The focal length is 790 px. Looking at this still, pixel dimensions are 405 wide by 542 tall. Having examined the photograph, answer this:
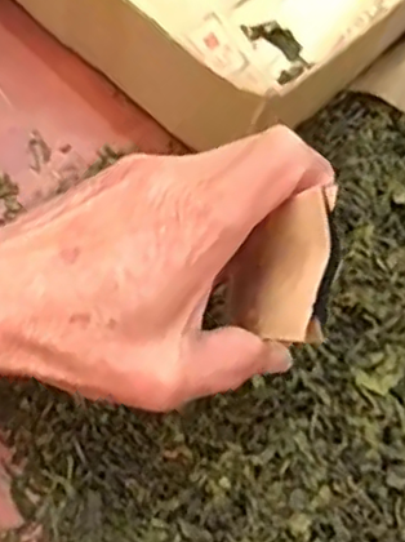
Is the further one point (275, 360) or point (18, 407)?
point (18, 407)

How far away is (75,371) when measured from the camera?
27.8cm

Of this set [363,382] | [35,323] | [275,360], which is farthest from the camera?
[363,382]

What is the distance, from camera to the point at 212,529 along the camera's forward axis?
0.333 meters

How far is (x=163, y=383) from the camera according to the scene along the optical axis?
0.281 meters

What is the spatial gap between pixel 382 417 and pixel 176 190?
0.135m

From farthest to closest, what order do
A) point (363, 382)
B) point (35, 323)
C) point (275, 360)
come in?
1. point (363, 382)
2. point (275, 360)
3. point (35, 323)

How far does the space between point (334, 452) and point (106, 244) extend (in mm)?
135

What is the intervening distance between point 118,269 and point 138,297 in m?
0.012

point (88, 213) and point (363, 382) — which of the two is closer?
point (88, 213)

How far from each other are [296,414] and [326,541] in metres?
0.053

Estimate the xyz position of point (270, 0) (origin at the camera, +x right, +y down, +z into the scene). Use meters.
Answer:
(0.036, -0.147, 0.428)

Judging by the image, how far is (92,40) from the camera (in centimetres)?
40.2

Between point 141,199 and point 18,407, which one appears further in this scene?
point 18,407

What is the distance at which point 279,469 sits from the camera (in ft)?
1.111

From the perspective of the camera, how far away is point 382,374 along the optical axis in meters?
0.351

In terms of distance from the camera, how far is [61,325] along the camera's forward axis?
0.274m

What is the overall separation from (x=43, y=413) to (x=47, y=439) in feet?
0.038

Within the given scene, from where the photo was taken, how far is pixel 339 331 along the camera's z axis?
0.373 metres

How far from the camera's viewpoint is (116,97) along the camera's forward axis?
42.7 cm

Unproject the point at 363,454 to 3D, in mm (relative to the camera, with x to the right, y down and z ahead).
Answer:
(64, 75, 336)

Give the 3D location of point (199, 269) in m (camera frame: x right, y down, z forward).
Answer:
(-0.002, -0.001, 0.277)

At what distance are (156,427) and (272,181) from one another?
142 mm
